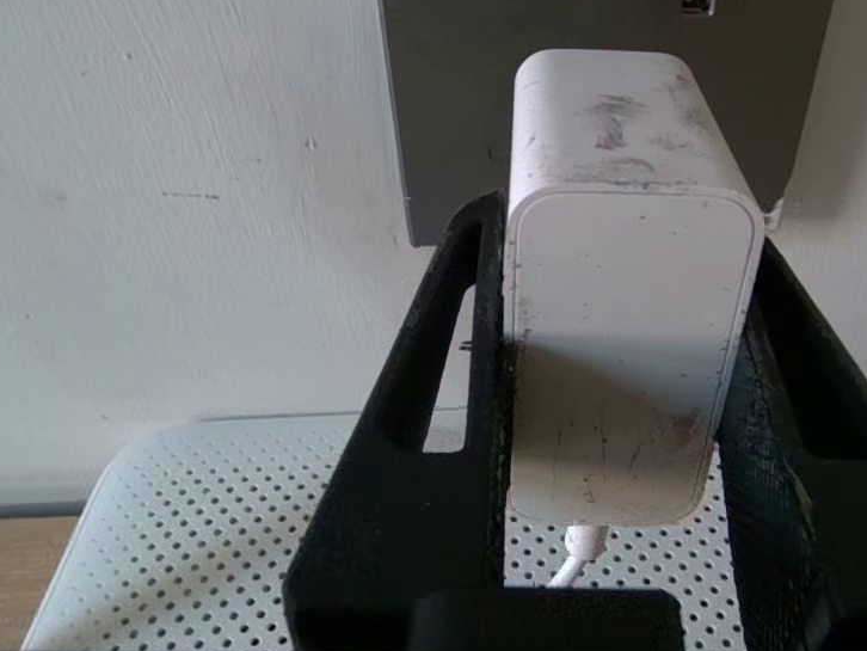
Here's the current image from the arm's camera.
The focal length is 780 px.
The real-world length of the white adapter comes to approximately 70 mm.
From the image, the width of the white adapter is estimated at 29 mm.
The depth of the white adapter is 89 mm.
